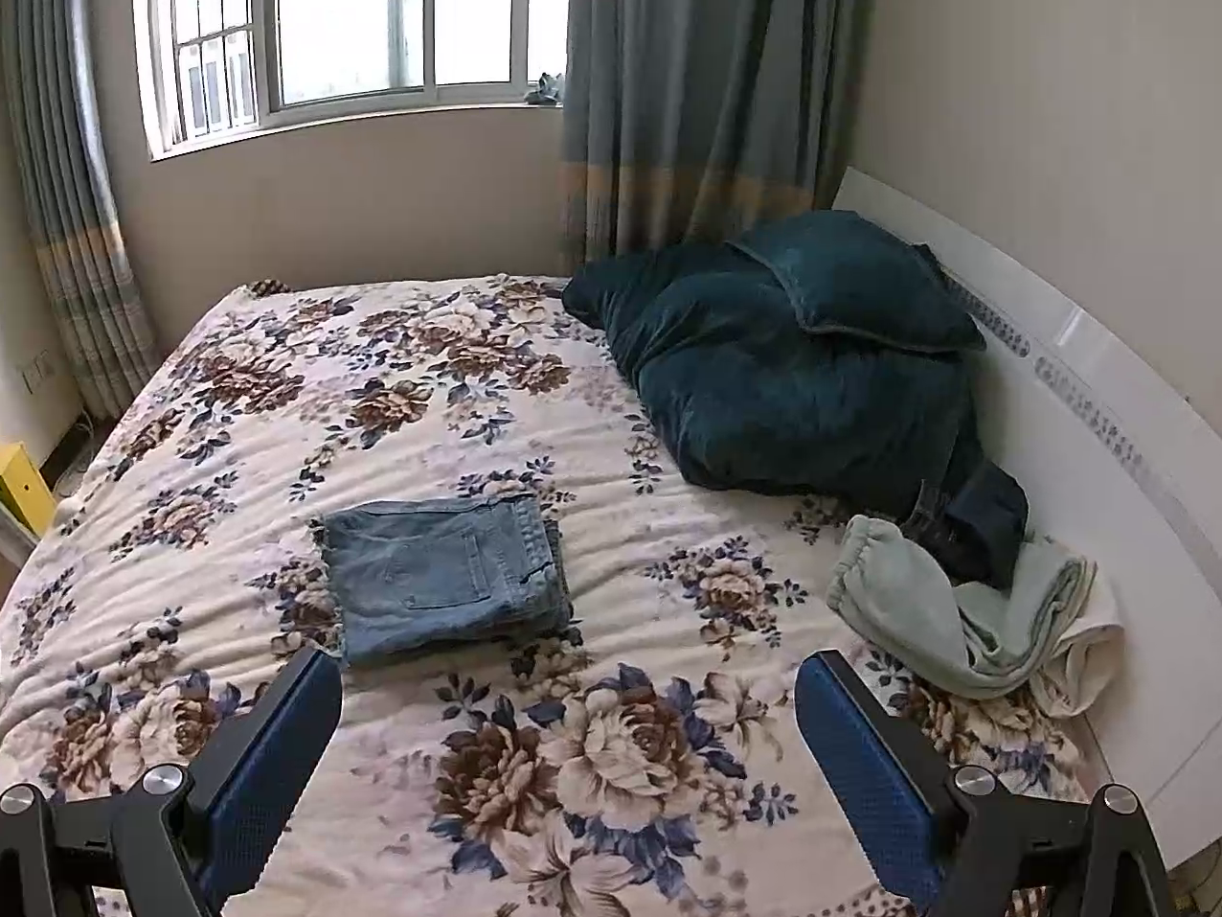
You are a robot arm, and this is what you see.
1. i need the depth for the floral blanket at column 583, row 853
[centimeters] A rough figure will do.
It's roughly 53cm from the lens.
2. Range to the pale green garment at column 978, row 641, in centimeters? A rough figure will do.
66cm from the camera.
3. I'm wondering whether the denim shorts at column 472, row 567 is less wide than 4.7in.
nope
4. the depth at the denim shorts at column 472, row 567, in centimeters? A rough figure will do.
It's 75cm away.
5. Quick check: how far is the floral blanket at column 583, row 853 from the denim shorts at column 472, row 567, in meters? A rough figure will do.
The distance is about 0.38m.
